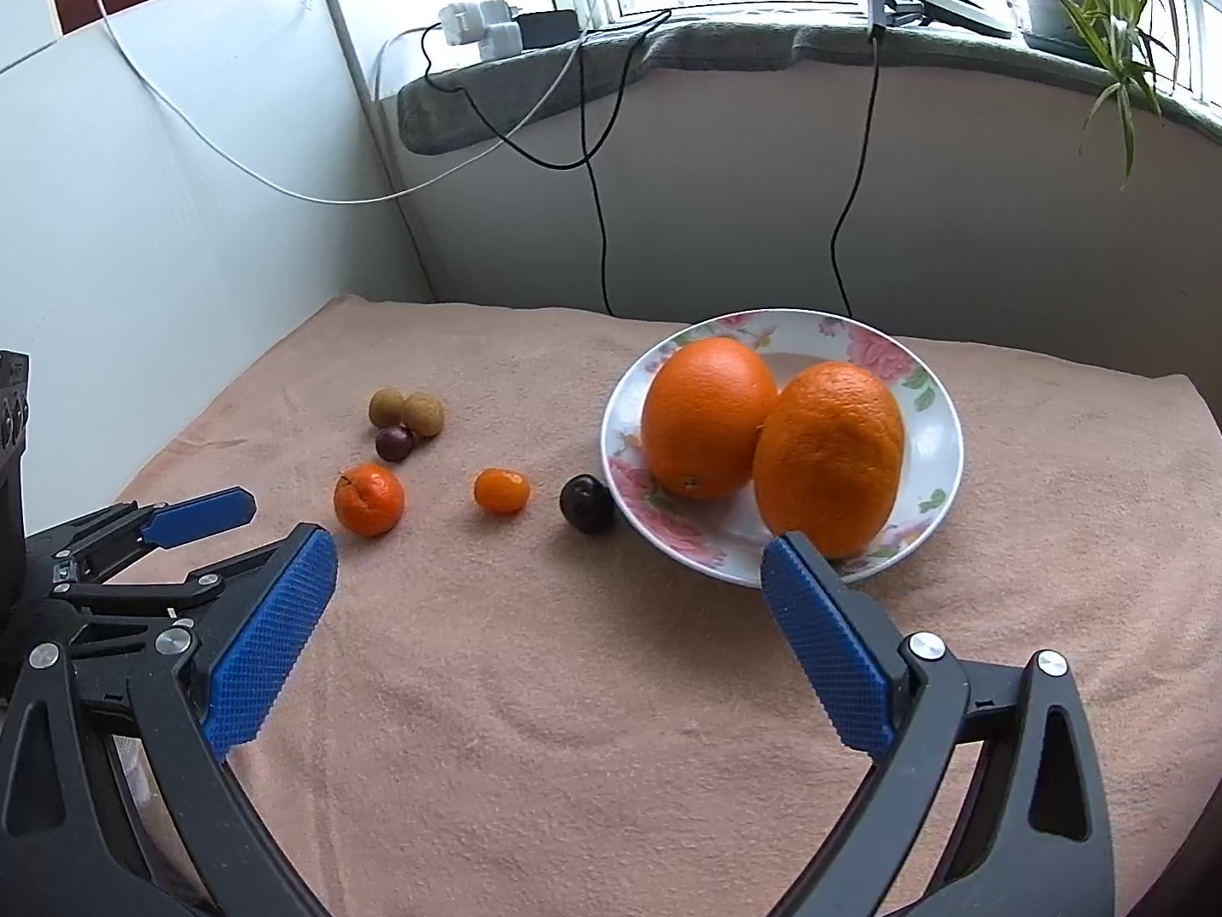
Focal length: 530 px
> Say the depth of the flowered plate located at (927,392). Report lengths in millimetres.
214
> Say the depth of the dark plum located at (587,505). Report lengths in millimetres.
234
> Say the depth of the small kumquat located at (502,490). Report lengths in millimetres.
259
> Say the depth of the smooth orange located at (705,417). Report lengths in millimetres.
201
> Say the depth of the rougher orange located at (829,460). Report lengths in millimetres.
149
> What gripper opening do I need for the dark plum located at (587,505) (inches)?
1.2
